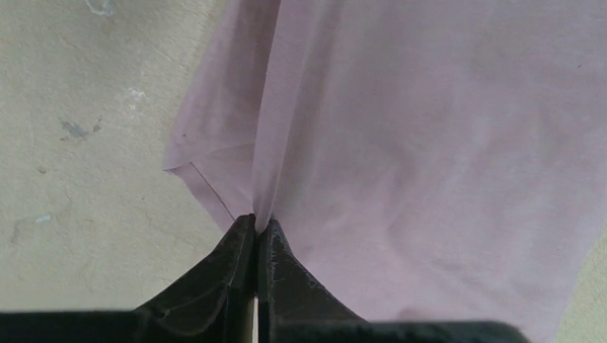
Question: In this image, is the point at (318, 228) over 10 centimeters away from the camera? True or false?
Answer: true

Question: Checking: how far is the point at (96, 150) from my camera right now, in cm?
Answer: approx. 18.6 centimeters

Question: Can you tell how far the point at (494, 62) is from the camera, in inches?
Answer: approx. 6.3 inches

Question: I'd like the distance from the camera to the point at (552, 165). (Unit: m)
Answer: approx. 0.178 meters

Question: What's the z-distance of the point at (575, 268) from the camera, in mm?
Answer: approx. 202 millimeters

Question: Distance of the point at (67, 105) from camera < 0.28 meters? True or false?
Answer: true

